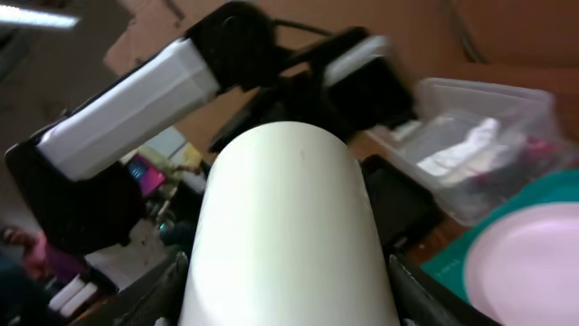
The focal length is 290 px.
The depth at the spot at x=67, y=213 is 283 millimeters.
From the viewpoint of this photo, the spot at x=102, y=15 is 3232 millimeters away.
The z-distance from the camera to the spot at x=186, y=292 is 82 millimeters.
